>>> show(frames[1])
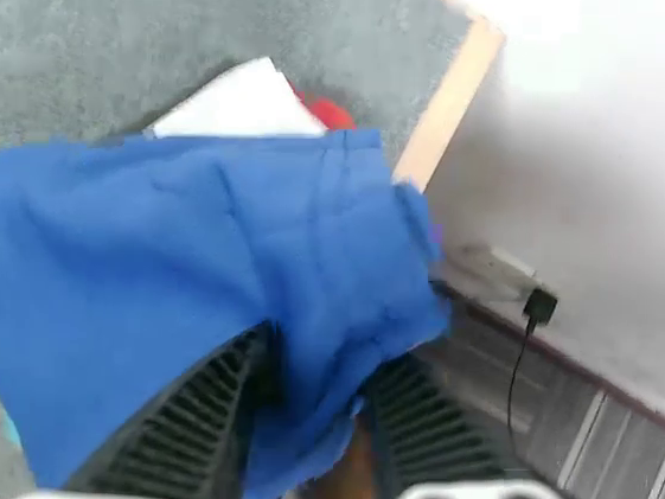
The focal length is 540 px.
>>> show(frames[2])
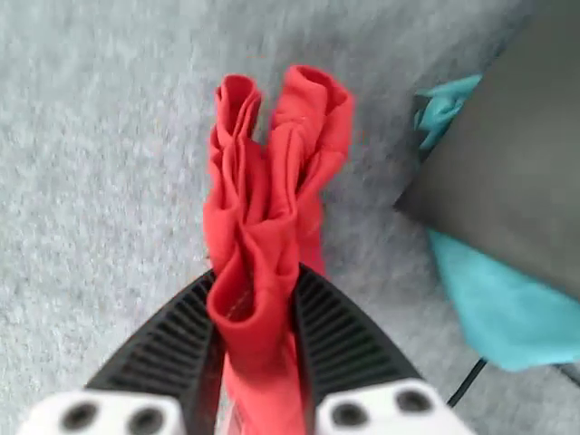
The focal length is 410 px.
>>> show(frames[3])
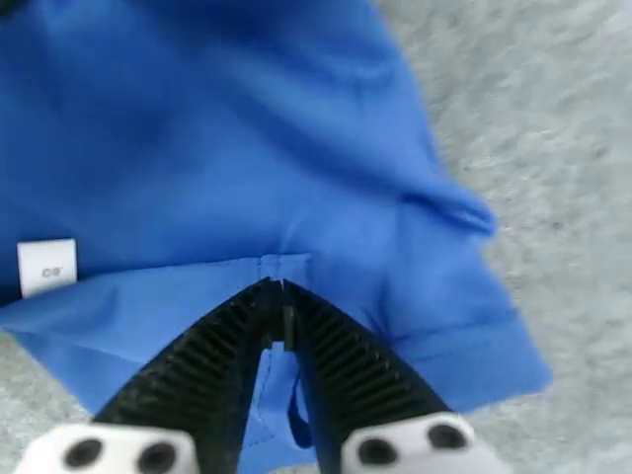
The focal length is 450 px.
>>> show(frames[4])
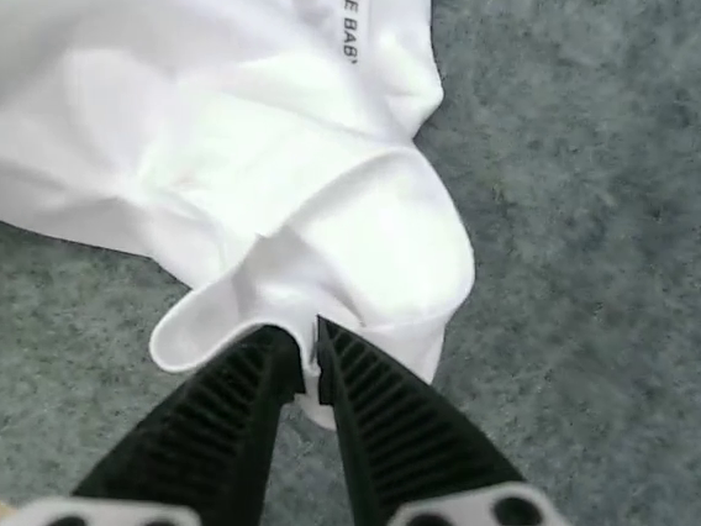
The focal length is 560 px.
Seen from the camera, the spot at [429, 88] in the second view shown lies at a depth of 21.3 cm.
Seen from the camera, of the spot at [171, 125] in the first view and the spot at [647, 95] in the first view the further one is the spot at [647, 95] in the first view.
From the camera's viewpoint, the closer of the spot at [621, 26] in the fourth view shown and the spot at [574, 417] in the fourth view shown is the spot at [621, 26] in the fourth view shown.
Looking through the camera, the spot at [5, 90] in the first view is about 28.2 cm away.
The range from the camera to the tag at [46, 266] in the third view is 15.0 cm.
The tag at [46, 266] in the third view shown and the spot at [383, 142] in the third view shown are 11.7 cm apart.
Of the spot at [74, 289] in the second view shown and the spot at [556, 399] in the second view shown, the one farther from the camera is the spot at [74, 289] in the second view shown.
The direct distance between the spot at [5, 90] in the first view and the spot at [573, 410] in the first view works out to 142.1 cm.
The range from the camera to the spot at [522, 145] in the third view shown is 14.3 cm.
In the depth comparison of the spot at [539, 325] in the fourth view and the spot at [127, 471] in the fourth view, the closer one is the spot at [127, 471] in the fourth view.
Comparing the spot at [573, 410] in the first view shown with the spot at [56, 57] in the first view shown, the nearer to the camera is the spot at [56, 57] in the first view shown.
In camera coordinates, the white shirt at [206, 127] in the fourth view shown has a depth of 14.5 cm.
